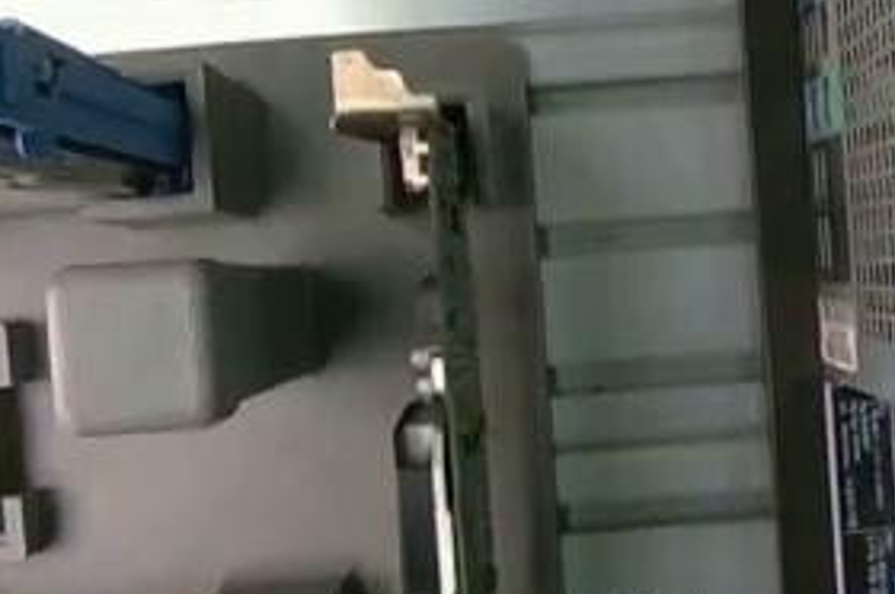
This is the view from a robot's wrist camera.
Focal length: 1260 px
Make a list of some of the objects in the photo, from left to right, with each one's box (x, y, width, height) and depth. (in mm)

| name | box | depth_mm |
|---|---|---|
| gray plastic block | [48, 259, 275, 175] | 210 |
| gray plastic block | [86, 64, 182, 163] | 322 |

